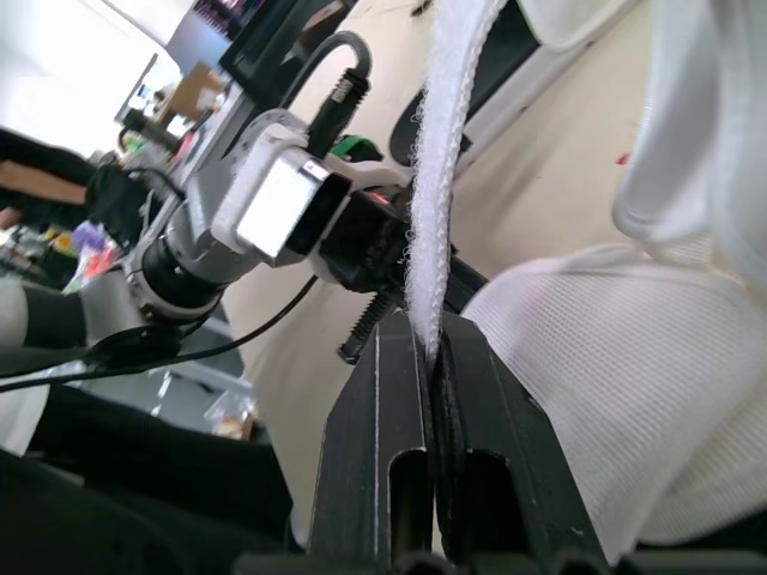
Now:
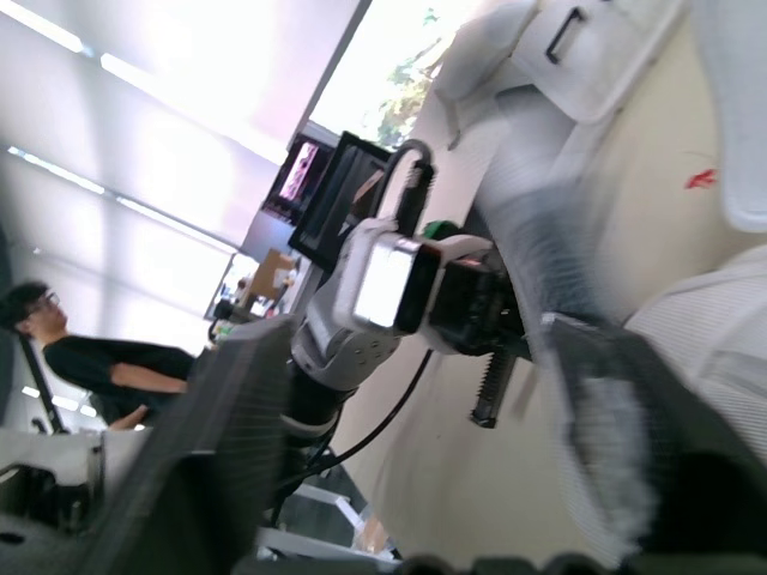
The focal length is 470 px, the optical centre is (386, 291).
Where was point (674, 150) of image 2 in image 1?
[623, 116]
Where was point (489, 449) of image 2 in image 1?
hidden
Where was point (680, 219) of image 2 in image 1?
[600, 197]
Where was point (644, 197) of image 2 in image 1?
[577, 157]
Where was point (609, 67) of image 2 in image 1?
out of view
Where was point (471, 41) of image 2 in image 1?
out of view
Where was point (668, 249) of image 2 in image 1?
[578, 224]
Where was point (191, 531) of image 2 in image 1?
on the gripper
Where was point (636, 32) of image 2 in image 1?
out of view
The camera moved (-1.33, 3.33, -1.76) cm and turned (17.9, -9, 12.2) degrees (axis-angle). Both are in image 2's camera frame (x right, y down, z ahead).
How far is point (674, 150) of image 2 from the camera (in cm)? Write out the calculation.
Match in image 1: (623, 116)
Lens distortion: small
With the camera's turn undone = (623, 116) rotated by (-17.9, 9, -12.2) degrees = (670, 208)
Shift in y = 208 - 150 = 58 px
Pixels from centre = 208 - 291 = -83 px
Depth = (focal length × move down - pixels from centre × move ahead) / shift = (470 × 3.33 - (-83) × (-1.76)) / 58 = (1565.1 - 146.08) / 58 = 1419.02 / 58 = 24.5 cm
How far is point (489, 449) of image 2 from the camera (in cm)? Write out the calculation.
Match in image 1: hidden, so can't triangulate
Depth ≈ 27.6 cm
